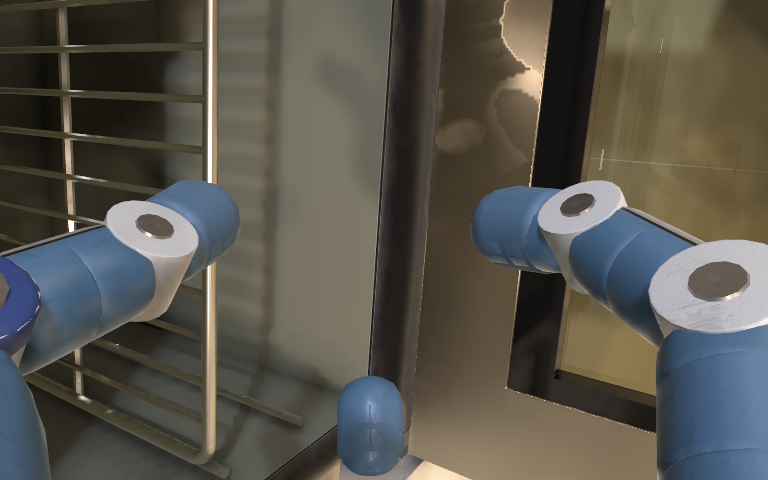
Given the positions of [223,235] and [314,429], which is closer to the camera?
[223,235]

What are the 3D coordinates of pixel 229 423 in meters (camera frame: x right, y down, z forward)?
(-0.107, 0.127, 0.377)

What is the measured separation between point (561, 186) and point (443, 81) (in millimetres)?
121

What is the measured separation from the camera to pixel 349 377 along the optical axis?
424 millimetres

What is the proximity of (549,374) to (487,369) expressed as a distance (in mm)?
49

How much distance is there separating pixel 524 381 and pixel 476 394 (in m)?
0.043

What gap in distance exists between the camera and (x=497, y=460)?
0.436 m

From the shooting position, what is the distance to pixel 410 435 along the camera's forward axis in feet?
1.565

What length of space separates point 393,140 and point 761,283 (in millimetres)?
331

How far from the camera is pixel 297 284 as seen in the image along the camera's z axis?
0.437 meters

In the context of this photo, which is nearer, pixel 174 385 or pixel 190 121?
pixel 174 385

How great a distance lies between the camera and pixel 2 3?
529 millimetres

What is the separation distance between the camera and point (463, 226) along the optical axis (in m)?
0.424

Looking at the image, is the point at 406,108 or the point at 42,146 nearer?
the point at 406,108

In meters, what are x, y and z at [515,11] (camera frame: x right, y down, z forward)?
(0.092, -0.160, 0.382)

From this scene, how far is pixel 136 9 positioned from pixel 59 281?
49.2 cm

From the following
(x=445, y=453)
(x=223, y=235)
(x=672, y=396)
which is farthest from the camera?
(x=445, y=453)

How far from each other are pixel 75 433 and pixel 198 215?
0.323 meters

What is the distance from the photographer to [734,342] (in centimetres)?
6.4

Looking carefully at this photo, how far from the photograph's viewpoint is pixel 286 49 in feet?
1.348

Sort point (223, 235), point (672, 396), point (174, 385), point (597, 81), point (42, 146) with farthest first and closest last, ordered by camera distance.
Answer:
point (42, 146), point (174, 385), point (597, 81), point (223, 235), point (672, 396)

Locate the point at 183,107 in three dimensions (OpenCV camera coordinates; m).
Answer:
(-0.174, -0.115, 0.473)

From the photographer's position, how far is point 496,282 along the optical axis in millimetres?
416
